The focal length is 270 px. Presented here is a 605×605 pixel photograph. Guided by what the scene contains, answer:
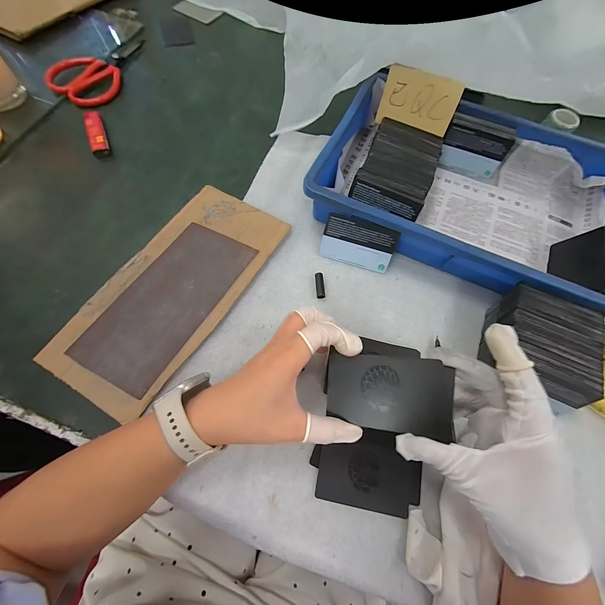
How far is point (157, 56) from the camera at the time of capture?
18.29 inches

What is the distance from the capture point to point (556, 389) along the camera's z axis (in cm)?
25.8

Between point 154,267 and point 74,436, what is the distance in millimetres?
185

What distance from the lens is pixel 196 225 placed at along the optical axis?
0.345 metres

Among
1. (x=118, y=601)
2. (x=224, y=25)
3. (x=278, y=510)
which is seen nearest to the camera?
(x=278, y=510)

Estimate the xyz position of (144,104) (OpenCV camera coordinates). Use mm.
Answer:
(-252, -315, 433)

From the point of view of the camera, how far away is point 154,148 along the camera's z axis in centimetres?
40.3

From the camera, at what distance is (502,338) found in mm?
180

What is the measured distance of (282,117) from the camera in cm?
43.3

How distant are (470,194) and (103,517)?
0.529 metres

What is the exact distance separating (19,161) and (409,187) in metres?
0.529

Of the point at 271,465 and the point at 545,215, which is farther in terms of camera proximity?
the point at 545,215

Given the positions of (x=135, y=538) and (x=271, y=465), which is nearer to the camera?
(x=271, y=465)

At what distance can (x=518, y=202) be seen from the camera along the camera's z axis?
0.377m

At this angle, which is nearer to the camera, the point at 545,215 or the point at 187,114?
the point at 545,215

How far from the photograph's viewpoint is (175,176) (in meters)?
0.380

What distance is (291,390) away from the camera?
0.196m

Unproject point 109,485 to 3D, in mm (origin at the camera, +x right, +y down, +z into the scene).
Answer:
(-138, 131, 194)

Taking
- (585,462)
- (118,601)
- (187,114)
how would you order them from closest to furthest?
(585,462)
(118,601)
(187,114)

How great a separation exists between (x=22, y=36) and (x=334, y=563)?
0.828 meters

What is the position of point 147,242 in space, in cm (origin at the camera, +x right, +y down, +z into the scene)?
(-19.3, -7.5, 33.7)

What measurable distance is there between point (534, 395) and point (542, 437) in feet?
0.083

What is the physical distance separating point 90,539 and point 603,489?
17.56 inches
